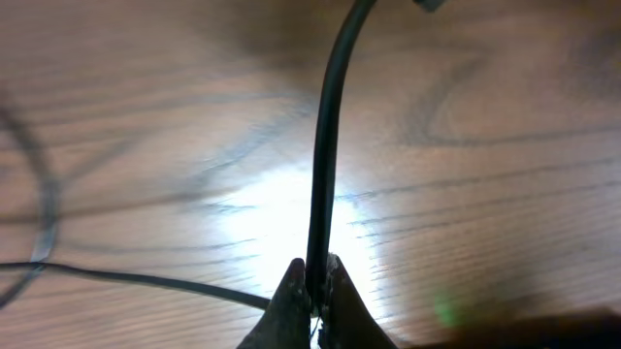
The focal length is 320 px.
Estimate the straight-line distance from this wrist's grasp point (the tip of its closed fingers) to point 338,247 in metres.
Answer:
0.107

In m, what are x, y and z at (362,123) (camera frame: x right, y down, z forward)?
(0.030, -0.028, 0.175)

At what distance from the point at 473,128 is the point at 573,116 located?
57mm

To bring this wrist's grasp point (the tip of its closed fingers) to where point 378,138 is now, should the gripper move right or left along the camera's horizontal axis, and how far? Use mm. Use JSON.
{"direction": "right", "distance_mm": 40}

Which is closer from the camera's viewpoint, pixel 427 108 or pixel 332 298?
pixel 332 298

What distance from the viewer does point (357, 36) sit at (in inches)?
6.34

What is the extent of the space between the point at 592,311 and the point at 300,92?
249 millimetres

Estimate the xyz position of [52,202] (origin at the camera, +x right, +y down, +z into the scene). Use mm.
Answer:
(-153, 17, 187)

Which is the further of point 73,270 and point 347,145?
point 73,270

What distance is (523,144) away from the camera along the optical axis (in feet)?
0.591

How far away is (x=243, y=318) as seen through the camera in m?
0.215

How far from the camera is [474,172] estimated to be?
185mm

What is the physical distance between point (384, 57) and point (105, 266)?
212 mm

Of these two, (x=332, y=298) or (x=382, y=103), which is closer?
(x=332, y=298)

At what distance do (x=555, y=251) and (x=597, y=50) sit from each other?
0.122 m

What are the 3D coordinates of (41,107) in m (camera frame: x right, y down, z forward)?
(-0.145, -0.036, 0.170)

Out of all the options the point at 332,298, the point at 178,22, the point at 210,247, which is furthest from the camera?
the point at 210,247

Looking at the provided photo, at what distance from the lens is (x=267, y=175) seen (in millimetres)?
184

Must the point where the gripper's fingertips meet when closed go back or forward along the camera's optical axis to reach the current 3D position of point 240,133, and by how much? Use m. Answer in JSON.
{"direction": "forward", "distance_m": 0.081}

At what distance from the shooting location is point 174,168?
0.182 m

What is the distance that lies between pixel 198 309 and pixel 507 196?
212 mm

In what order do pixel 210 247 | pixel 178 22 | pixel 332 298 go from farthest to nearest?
pixel 210 247
pixel 178 22
pixel 332 298

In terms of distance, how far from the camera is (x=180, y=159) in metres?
0.180

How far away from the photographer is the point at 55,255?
19.8 centimetres

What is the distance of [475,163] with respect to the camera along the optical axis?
0.183 meters

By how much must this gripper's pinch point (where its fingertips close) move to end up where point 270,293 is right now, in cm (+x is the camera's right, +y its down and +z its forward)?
(-2.5, 4.5, 11.4)

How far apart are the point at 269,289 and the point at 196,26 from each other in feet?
0.533
